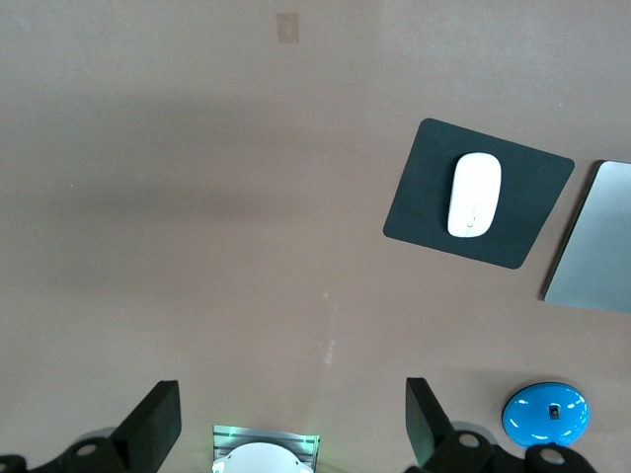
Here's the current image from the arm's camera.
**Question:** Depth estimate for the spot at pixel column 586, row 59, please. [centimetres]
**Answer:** 43.0 centimetres

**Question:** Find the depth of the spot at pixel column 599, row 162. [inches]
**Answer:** 18.6 inches

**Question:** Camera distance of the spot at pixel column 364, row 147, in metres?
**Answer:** 0.477 metres

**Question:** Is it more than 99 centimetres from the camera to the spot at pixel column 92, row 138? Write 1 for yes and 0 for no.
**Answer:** 0

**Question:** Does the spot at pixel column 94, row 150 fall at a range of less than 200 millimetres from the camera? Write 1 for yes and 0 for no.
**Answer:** 0

